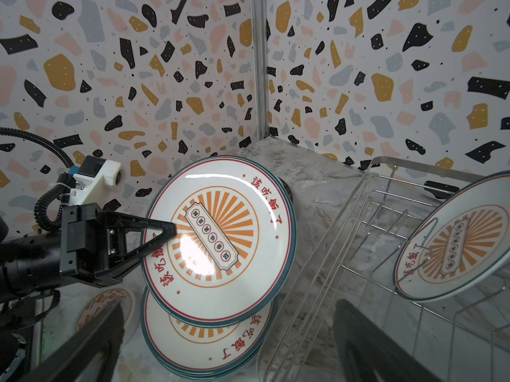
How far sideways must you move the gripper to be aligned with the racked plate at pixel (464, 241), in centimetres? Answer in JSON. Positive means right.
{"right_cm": 28.1}
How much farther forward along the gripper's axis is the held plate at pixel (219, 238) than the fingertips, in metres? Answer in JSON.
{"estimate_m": 0.136}
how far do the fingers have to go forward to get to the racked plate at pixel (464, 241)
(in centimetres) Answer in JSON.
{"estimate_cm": 13.6}
